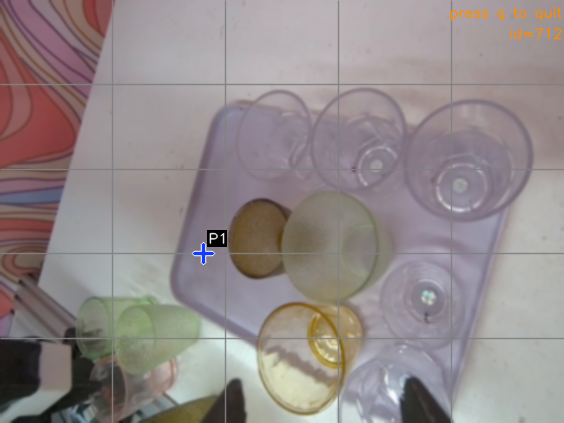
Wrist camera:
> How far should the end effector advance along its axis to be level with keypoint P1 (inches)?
Something like 11.9 in.
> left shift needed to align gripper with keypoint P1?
Yes
